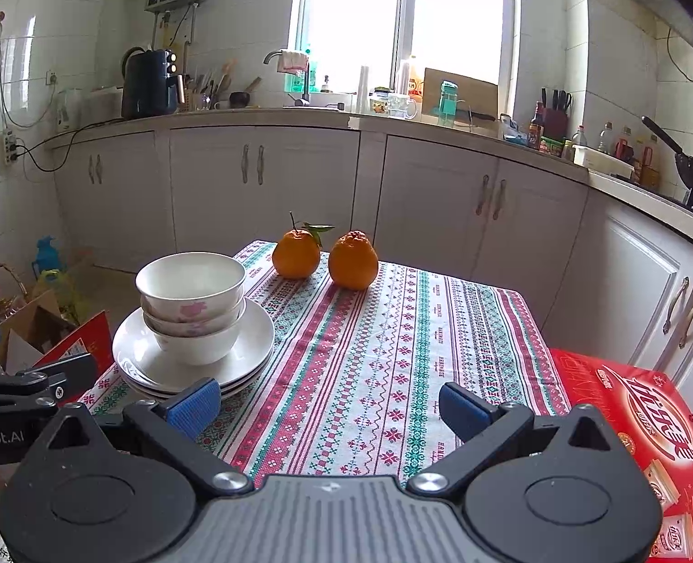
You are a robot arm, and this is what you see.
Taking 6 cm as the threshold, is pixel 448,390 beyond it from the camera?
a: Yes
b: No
a

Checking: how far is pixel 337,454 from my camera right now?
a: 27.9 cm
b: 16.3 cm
a

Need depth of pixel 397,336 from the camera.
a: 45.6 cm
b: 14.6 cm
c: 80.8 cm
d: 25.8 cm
a

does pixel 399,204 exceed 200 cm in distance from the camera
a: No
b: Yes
a

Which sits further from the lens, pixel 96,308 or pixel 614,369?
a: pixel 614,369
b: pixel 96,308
b

